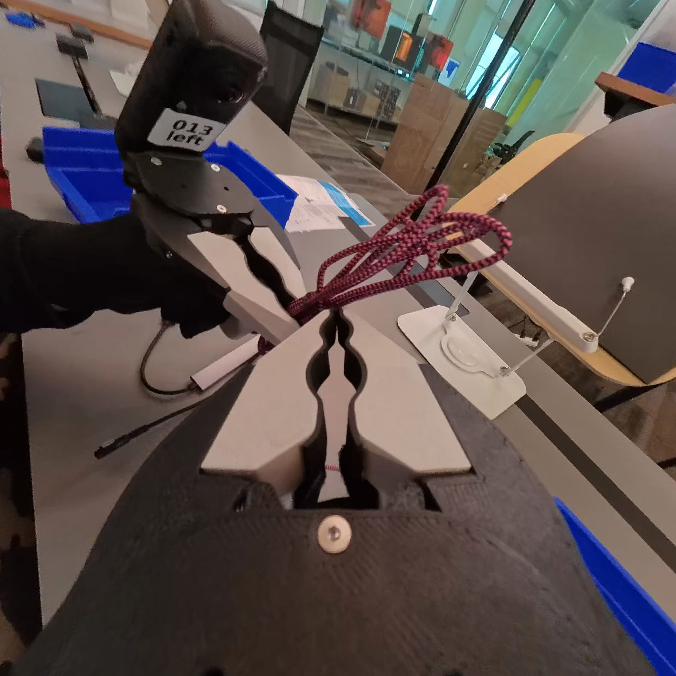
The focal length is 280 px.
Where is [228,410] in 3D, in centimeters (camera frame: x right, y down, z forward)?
(-3.0, 2.0, 7.8)

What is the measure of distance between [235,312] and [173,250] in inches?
1.76

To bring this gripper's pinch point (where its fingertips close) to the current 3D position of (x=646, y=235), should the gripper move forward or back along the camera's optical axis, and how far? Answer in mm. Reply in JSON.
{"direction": "forward", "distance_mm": 196}

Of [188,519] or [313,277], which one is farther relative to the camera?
[313,277]

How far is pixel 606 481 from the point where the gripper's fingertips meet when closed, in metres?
0.54

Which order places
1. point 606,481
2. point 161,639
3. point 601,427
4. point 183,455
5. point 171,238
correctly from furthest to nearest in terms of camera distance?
point 601,427 > point 606,481 > point 171,238 > point 183,455 > point 161,639

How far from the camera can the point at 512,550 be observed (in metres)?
0.05

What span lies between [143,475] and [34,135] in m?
0.86

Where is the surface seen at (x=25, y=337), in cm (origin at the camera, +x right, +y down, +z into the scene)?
(-32.7, 0.0, 29.6)

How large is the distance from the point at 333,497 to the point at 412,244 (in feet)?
0.87

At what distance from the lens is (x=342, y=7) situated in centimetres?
387.4

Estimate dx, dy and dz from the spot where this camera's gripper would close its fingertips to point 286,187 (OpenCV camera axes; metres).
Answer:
(-0.092, -0.254, 0.354)

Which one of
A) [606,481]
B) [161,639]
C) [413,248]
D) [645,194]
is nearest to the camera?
[161,639]

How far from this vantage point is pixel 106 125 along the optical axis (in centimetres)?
64.5

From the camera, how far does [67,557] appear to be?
0.21m

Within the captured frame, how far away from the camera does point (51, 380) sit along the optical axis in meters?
0.28

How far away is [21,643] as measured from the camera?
20.5 centimetres

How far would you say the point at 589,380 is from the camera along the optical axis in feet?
6.34

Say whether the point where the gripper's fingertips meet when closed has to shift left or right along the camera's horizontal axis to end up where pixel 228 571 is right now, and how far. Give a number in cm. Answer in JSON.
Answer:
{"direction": "left", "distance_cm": 1.8}

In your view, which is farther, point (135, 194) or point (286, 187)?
point (286, 187)

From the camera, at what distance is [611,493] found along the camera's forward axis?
16.39 inches

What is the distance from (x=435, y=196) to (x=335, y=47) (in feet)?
18.95

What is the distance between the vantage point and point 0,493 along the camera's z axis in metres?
0.25

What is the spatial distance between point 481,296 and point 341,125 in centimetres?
392.3

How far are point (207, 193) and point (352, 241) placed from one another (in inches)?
20.37

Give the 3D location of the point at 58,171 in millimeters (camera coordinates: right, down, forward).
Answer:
(-405, -242, 411)
